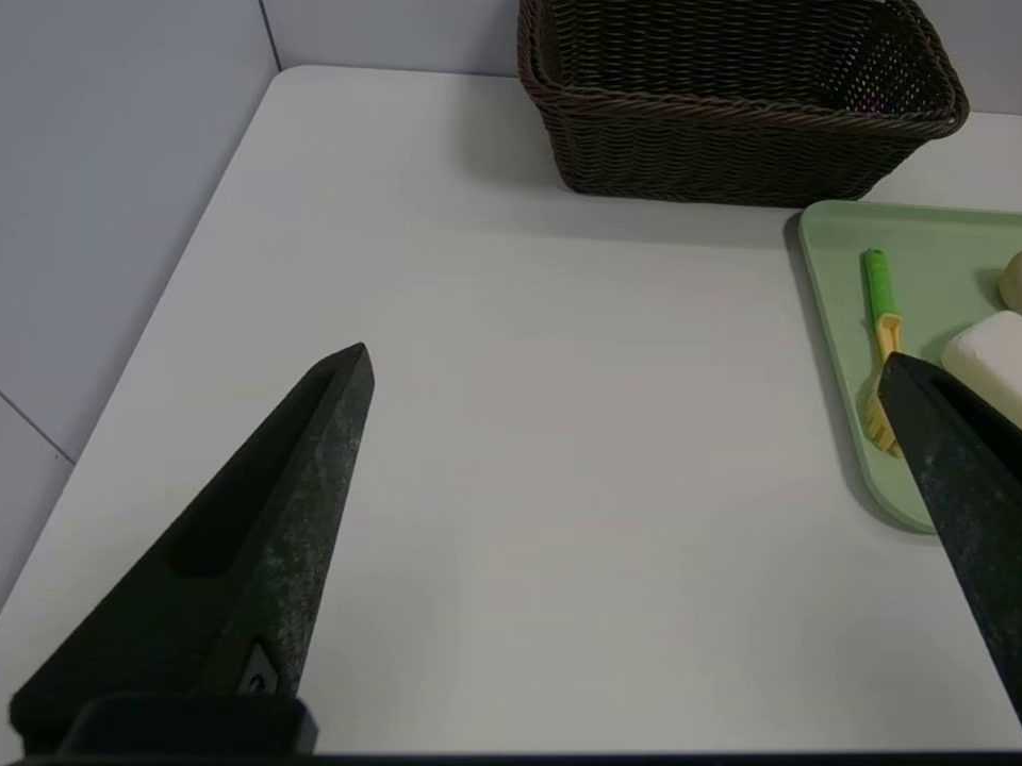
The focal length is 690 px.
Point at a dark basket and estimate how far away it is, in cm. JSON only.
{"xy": [665, 126], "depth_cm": 43.1}
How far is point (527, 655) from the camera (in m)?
0.313
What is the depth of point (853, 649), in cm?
32.3
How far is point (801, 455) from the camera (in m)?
0.386
